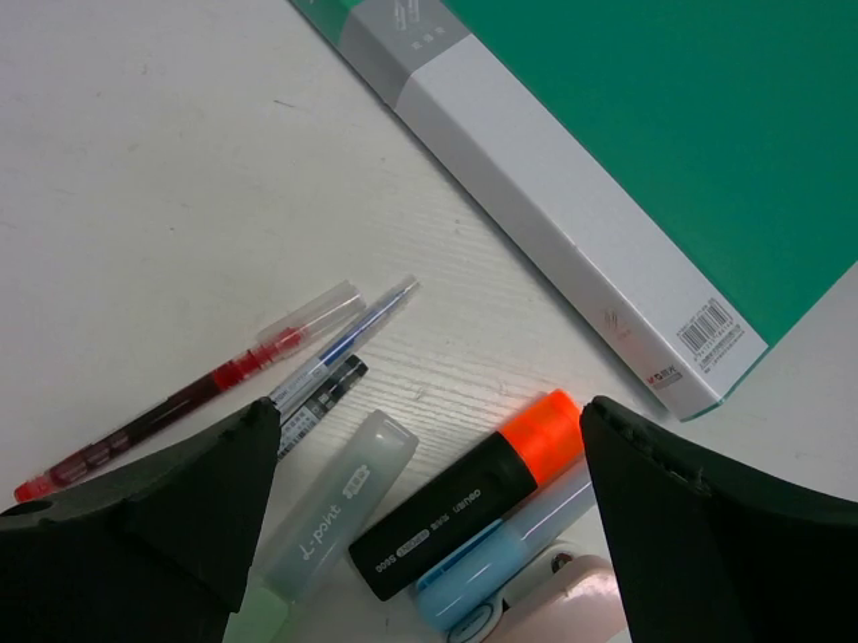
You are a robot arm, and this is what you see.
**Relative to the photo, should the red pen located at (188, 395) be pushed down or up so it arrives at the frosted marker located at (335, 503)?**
down

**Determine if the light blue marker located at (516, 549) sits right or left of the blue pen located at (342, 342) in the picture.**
right

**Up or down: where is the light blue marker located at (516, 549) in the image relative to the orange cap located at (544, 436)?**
down

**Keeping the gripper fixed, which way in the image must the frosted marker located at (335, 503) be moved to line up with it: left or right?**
right

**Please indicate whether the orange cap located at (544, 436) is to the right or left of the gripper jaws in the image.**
right

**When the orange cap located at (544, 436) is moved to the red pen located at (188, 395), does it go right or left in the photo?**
left

